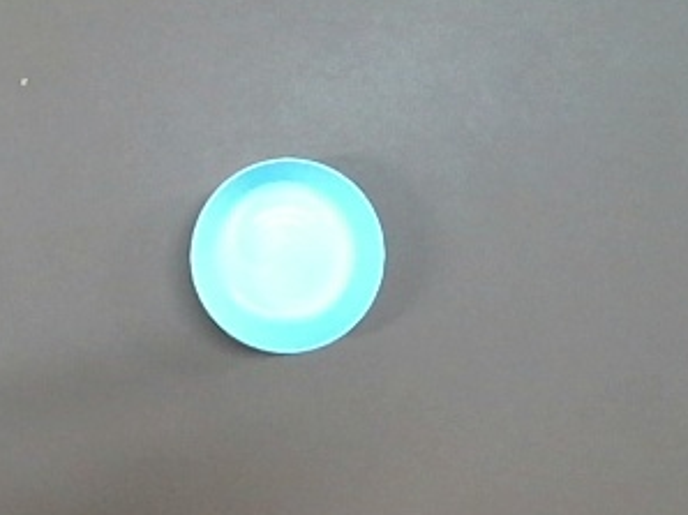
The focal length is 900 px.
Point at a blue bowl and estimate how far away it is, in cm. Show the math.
Location: (289, 236)
Edges: (190, 255), (384, 255)
Size in pixels = 384 - 190 = 194 px
Real size: about 12.5 cm
Distance = focal length * real size / size in pixels = 900 * 12.5 / 194 = 58.0 cm
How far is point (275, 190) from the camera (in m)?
0.58
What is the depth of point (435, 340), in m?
0.61
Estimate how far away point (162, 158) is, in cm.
58.7
